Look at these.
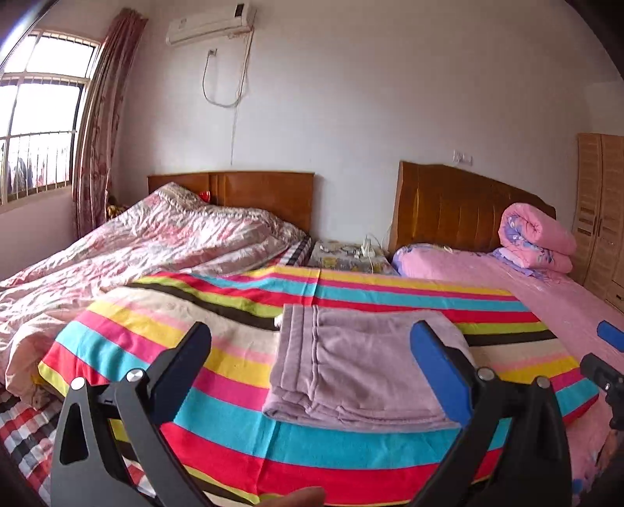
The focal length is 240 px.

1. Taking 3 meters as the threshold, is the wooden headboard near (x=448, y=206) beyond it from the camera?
no
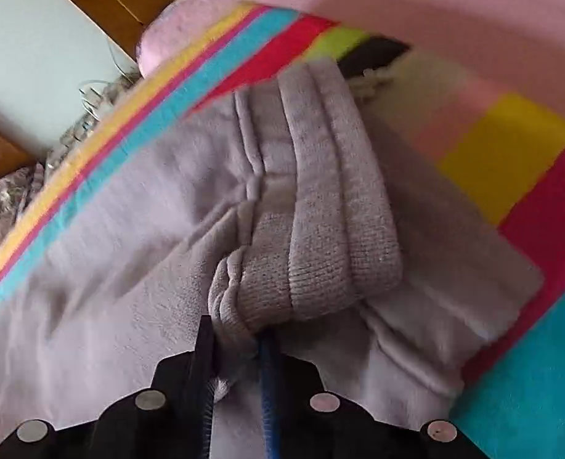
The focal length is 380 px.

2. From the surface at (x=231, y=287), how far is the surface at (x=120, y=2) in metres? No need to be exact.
1.44
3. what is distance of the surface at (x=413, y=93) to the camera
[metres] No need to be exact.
0.21
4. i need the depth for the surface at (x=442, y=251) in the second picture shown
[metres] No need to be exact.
0.13
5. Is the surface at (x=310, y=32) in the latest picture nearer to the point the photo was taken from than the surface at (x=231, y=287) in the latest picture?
no
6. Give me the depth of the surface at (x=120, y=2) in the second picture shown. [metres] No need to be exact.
1.13
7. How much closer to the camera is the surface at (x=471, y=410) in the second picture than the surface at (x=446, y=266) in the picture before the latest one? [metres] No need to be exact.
1.06
